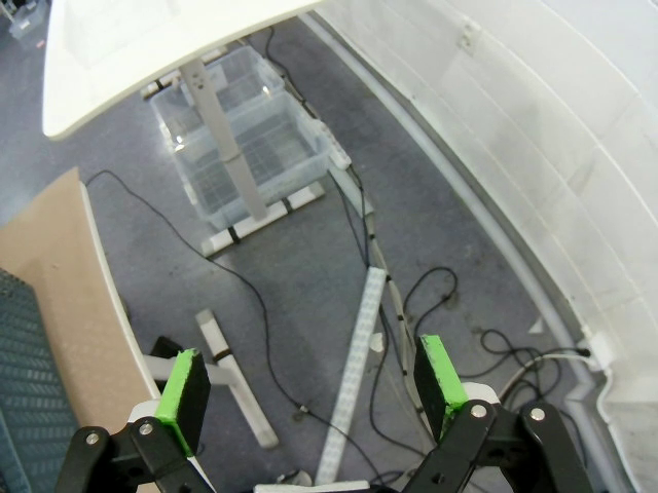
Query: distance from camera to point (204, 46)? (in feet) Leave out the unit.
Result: 1.7
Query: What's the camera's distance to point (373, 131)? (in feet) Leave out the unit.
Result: 4.8
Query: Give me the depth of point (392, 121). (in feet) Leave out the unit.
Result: 4.9
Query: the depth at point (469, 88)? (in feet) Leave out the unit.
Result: 3.5
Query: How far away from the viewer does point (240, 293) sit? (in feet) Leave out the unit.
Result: 4.2
